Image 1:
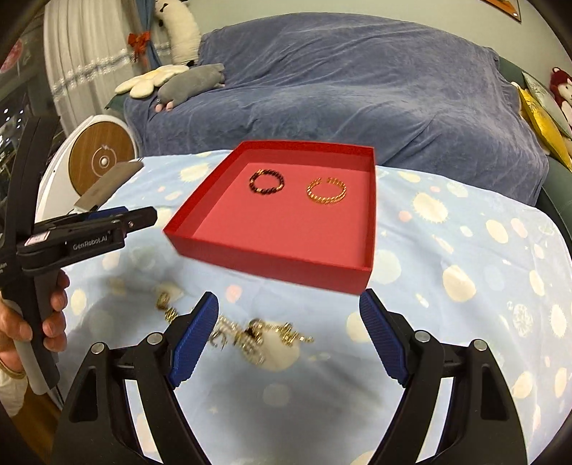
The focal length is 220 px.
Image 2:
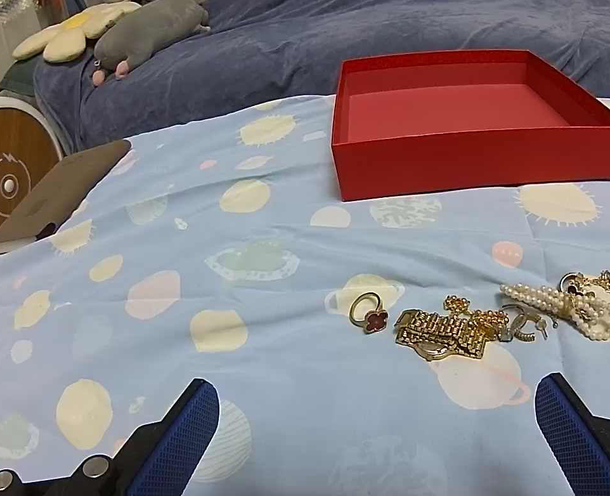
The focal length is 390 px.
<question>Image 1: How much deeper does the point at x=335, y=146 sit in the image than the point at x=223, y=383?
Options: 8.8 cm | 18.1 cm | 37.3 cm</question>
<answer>18.1 cm</answer>
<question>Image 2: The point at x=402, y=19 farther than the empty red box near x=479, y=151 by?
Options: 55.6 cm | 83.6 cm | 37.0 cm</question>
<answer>55.6 cm</answer>
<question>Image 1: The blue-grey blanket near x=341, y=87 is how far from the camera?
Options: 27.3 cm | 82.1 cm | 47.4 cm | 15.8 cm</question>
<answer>82.1 cm</answer>
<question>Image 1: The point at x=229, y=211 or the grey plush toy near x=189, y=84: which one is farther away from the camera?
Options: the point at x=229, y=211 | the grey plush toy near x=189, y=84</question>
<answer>the grey plush toy near x=189, y=84</answer>
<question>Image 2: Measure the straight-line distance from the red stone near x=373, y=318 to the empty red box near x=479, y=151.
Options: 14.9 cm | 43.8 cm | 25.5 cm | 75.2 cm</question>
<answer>14.9 cm</answer>
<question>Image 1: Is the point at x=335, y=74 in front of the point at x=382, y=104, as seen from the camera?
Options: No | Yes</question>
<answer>No</answer>
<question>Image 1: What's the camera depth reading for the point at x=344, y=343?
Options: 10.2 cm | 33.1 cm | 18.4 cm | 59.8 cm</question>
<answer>18.4 cm</answer>
